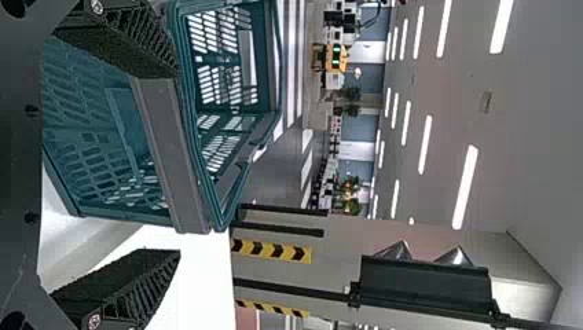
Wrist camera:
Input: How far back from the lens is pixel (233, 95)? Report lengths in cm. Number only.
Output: 51.2
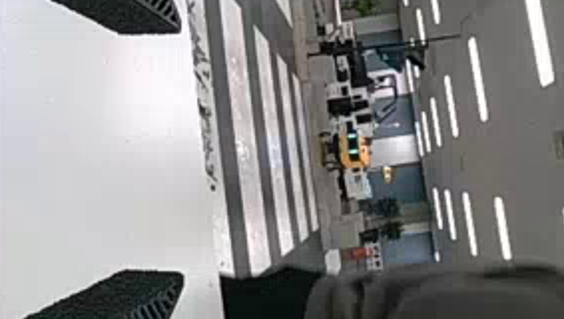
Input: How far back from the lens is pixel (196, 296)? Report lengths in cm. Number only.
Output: 56.3
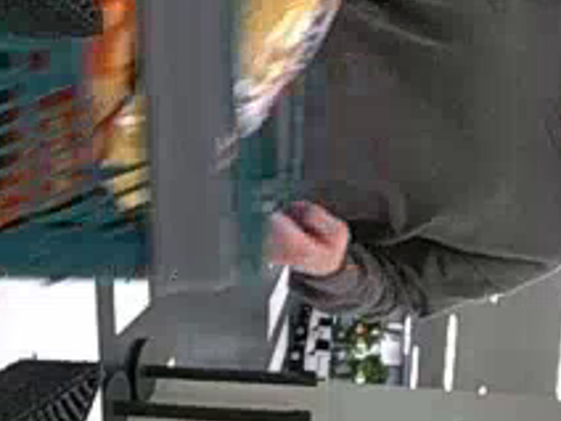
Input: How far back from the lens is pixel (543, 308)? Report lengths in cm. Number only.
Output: 473.8
